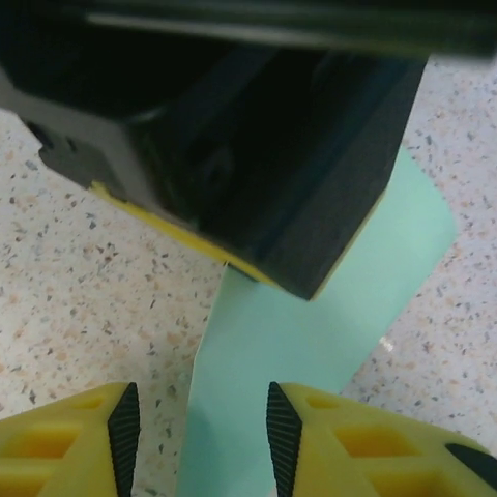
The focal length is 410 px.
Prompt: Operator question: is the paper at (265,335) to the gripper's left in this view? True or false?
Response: False.

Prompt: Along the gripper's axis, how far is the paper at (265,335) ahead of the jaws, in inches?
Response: 2.0 in.

